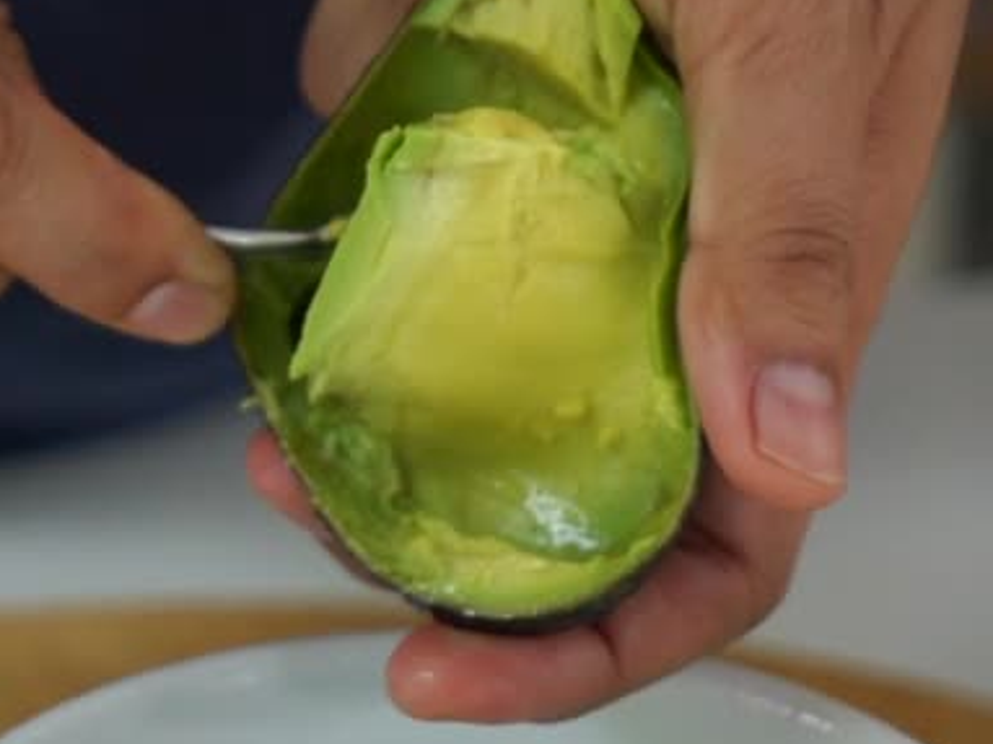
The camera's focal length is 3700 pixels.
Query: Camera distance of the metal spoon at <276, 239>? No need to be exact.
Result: Approximately 494 millimeters.
